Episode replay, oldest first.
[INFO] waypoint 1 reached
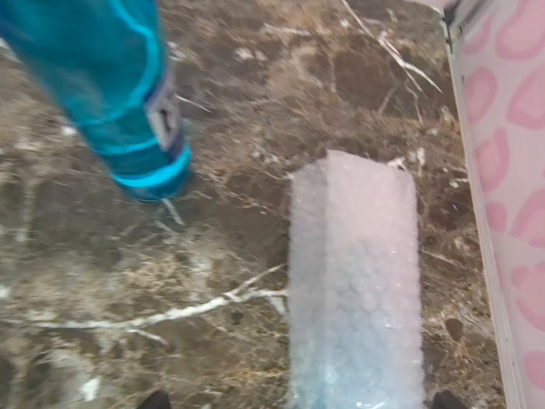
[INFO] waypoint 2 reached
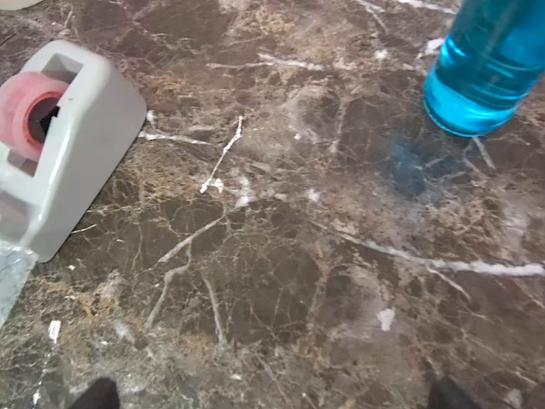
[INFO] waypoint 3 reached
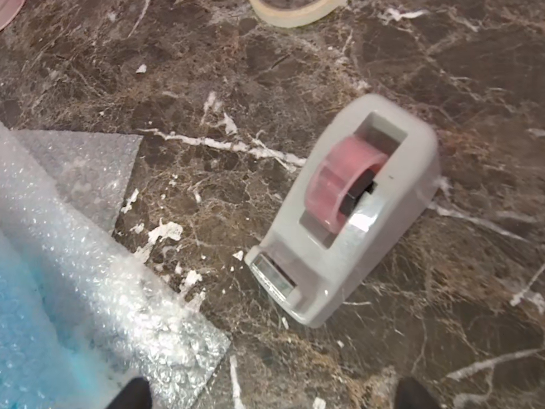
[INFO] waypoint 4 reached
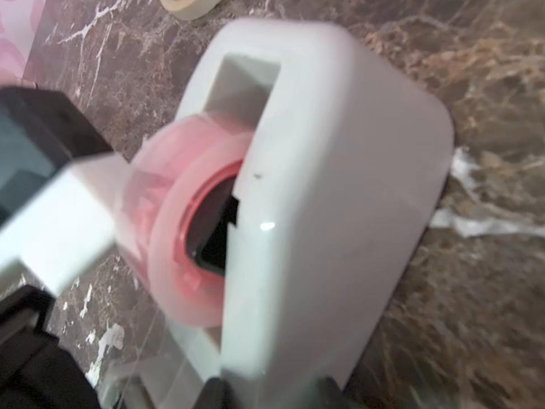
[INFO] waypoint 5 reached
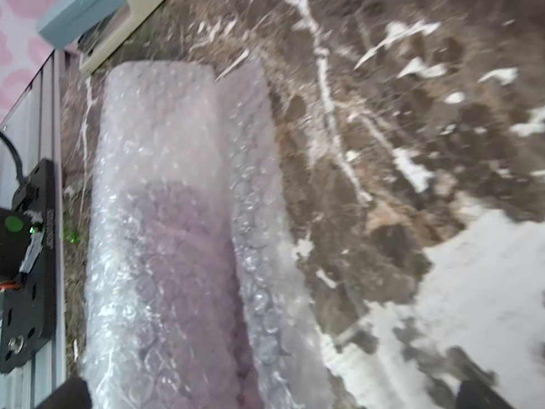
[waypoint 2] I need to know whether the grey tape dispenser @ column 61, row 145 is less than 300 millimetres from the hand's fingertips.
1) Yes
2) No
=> 1)
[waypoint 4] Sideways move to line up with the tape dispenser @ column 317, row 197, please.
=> right 9 millimetres
